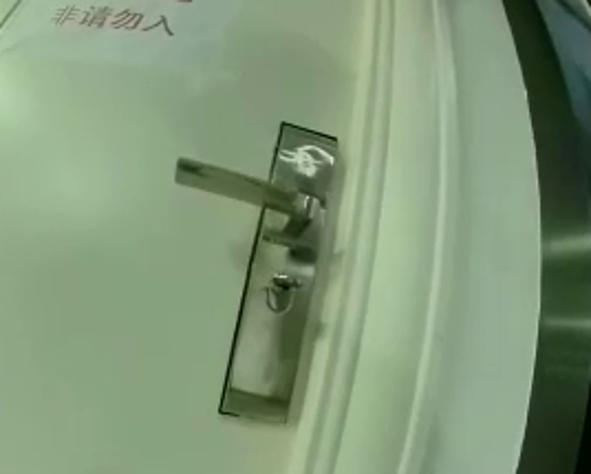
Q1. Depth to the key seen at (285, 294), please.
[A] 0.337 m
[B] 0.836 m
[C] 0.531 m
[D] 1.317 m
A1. [A]

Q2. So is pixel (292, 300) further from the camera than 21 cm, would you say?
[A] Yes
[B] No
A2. [A]

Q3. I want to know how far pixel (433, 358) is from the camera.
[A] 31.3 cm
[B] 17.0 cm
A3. [A]

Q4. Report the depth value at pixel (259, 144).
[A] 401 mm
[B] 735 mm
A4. [A]

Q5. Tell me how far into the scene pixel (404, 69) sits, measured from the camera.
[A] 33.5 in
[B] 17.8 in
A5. [B]

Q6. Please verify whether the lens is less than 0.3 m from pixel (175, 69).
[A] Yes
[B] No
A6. [B]

